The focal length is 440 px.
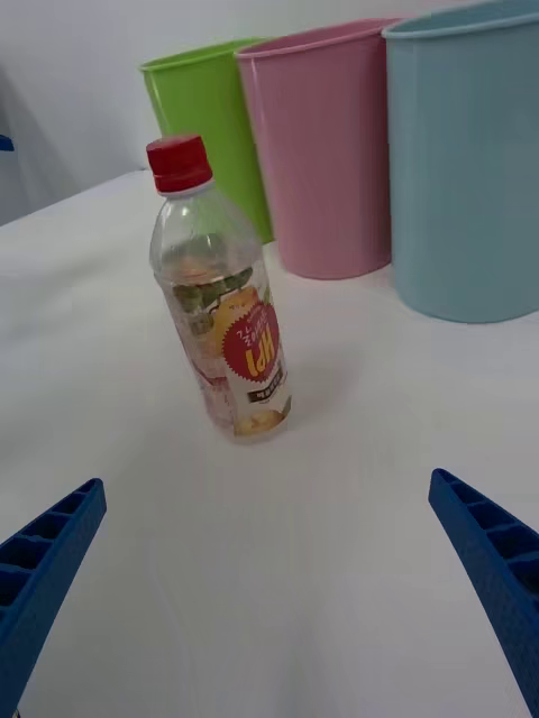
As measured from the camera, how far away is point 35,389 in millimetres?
435

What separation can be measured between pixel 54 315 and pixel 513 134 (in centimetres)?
50.8

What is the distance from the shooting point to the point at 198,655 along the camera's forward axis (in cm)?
23.0

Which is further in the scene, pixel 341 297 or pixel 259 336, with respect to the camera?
pixel 341 297

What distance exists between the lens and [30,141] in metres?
1.301

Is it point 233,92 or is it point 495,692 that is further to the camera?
point 233,92

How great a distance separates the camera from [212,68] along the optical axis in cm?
45.2

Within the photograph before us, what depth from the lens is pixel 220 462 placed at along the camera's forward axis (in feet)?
1.069

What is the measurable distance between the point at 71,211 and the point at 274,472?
784mm

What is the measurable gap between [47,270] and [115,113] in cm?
51.4

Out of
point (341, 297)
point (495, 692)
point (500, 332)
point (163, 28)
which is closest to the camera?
point (495, 692)

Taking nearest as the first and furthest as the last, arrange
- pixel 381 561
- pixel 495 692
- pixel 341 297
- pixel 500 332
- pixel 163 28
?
pixel 495 692 < pixel 381 561 < pixel 500 332 < pixel 341 297 < pixel 163 28

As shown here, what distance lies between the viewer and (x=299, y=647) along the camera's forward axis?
22.4 cm

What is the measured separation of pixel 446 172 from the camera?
1.067 ft

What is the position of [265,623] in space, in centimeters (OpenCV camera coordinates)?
(0.0, 14.1, 23.6)

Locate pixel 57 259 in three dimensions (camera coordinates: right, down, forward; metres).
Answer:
(-0.324, -0.161, 0.686)

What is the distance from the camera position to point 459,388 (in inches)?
13.32

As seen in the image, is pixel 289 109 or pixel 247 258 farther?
pixel 289 109

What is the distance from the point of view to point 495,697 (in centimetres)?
19.5

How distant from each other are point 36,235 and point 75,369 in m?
0.482

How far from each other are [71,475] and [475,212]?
14.61 inches

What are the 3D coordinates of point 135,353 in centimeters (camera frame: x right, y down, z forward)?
(-13.3, -0.9, 45.2)

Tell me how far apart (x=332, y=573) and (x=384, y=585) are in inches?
1.13
